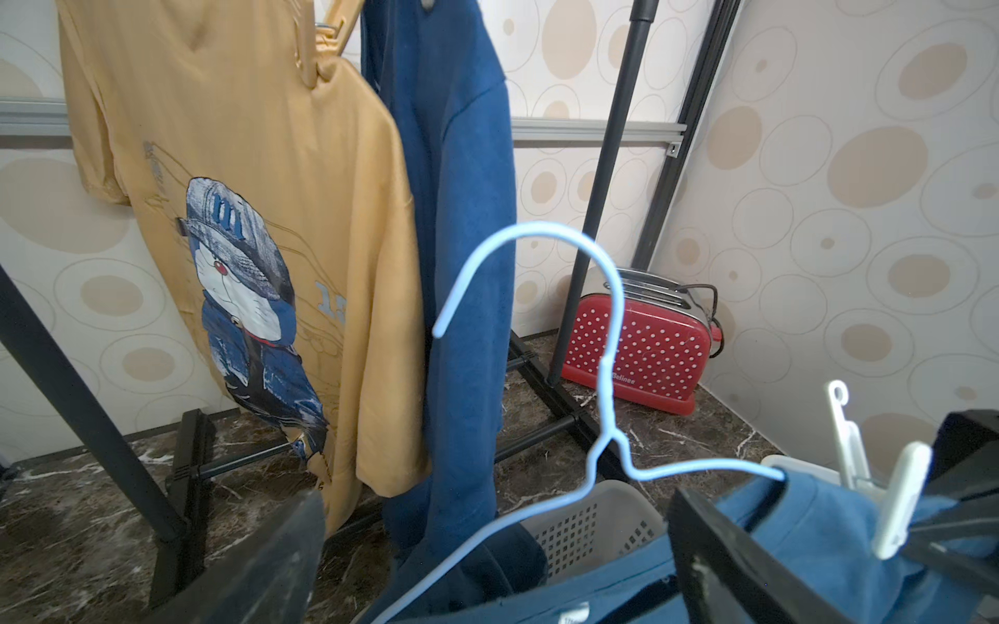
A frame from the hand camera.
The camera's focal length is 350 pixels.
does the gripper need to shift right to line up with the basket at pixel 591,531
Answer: yes
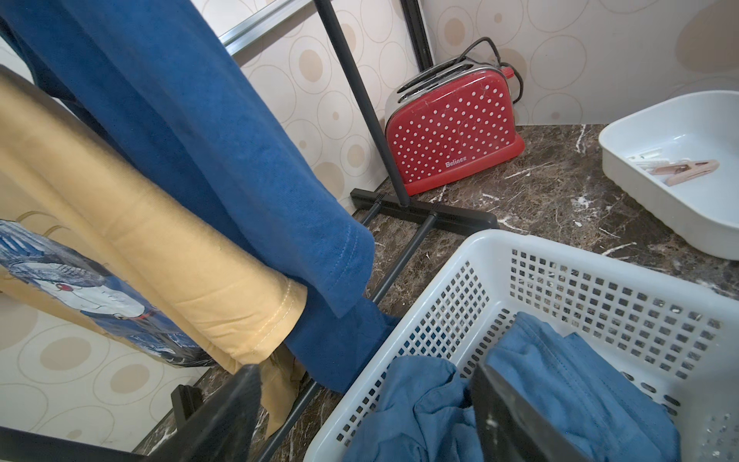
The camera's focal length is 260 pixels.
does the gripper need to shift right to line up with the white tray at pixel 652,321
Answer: yes
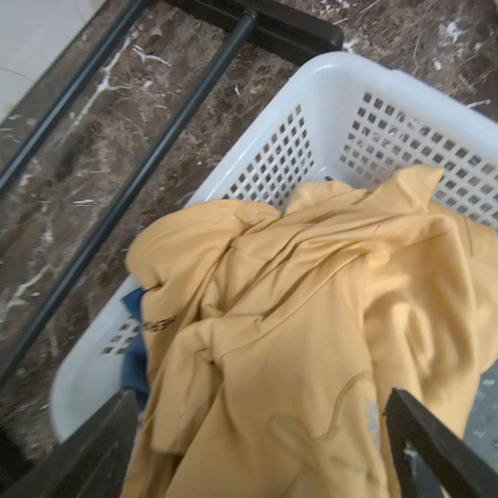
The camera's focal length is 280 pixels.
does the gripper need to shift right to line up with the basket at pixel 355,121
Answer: yes
